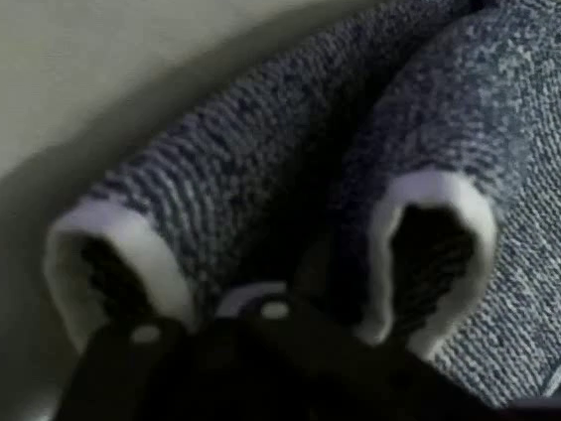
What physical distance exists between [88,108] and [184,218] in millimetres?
34

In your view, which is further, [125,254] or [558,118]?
[558,118]

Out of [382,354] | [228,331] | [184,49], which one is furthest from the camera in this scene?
[184,49]

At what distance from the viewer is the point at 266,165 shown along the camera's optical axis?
15.4cm

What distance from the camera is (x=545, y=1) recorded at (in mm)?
238

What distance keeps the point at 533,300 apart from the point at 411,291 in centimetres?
9.7

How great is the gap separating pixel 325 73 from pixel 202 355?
86 millimetres

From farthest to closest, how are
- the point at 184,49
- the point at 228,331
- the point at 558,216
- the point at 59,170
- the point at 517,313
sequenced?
the point at 558,216 → the point at 517,313 → the point at 184,49 → the point at 59,170 → the point at 228,331

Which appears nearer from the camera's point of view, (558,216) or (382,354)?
(382,354)

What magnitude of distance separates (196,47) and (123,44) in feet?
0.067

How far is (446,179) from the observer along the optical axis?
138 mm

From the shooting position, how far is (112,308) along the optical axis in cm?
13.4

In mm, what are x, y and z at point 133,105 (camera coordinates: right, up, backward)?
(-30, 22, -159)

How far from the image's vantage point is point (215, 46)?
178mm

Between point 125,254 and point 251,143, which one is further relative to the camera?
point 251,143

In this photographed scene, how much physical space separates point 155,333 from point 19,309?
37 mm

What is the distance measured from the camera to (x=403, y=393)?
3.51 inches

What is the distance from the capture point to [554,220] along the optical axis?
0.240m

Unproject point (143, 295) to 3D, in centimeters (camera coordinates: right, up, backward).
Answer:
(-2.3, -1.4, -13.2)

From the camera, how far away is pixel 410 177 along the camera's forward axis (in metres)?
0.140

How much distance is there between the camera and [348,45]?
0.620 feet

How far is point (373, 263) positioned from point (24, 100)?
0.232 feet

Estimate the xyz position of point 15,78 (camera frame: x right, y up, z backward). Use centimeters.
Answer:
(-4.7, 2.4, -14.0)
